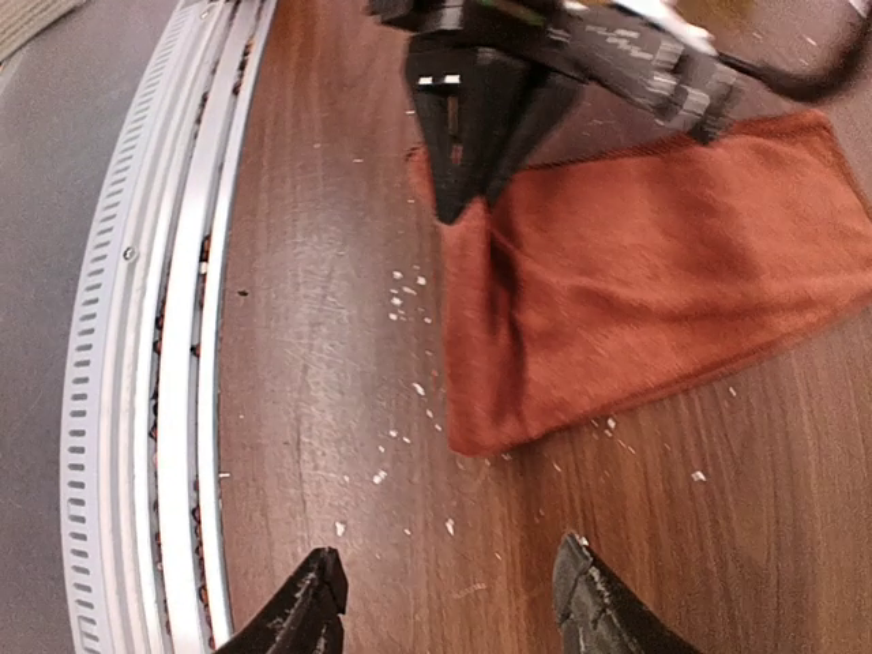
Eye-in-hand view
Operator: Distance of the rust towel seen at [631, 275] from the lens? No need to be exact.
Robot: 221 mm
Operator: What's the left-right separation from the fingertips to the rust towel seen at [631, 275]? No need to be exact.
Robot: Right by 94 mm
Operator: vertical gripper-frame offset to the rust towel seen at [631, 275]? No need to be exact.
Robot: Up by 21 mm
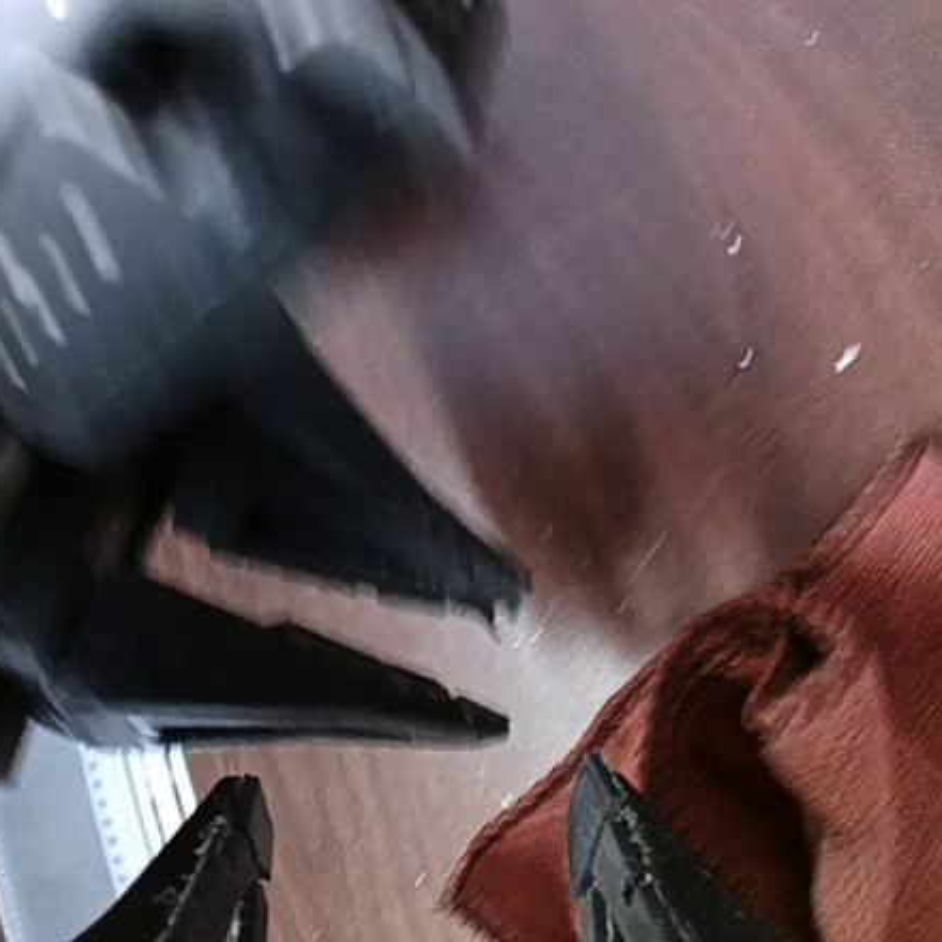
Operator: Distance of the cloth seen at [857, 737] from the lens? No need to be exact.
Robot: 73 mm
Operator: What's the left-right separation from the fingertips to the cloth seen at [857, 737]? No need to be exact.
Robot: Right by 54 mm
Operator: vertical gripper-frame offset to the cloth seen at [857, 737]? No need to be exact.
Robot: Up by 22 mm
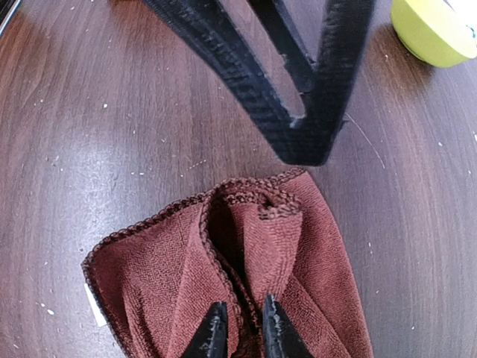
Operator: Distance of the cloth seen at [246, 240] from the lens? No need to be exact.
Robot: 118 mm
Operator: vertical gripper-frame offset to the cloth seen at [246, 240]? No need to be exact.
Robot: Up by 12 mm
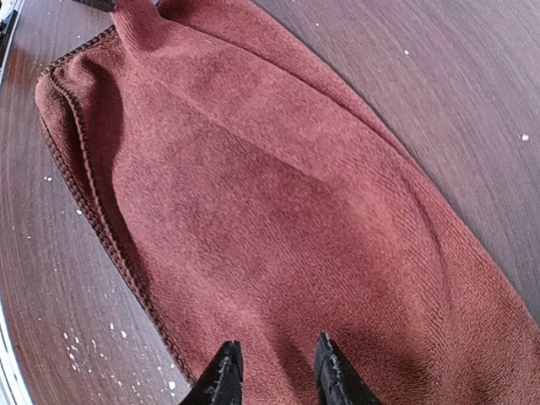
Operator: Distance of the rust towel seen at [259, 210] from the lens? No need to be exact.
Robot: 120 mm
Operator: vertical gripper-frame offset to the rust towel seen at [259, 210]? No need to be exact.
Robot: Up by 35 mm
